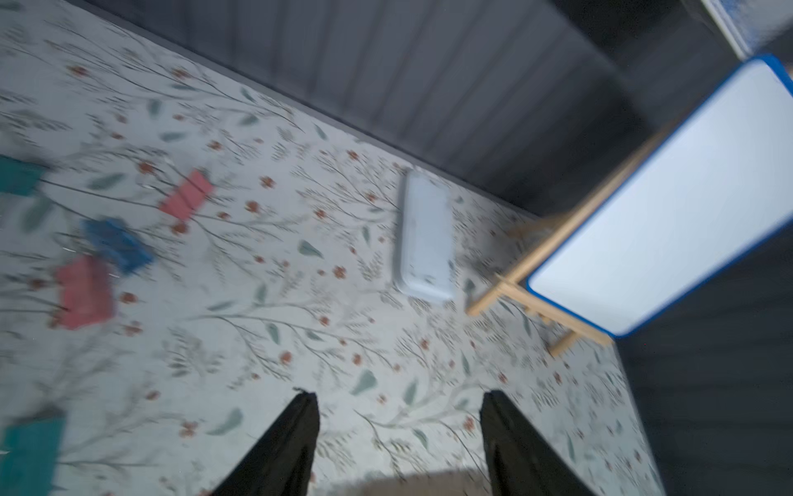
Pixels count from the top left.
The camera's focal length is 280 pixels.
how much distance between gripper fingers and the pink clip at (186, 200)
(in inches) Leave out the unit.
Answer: 12.2
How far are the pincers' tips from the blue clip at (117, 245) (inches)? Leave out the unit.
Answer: 11.8
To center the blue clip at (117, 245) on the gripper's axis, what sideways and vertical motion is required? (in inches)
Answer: left: 9.9, down: 0.9
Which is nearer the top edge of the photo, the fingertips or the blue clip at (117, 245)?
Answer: the blue clip at (117, 245)
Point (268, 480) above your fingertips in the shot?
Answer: no
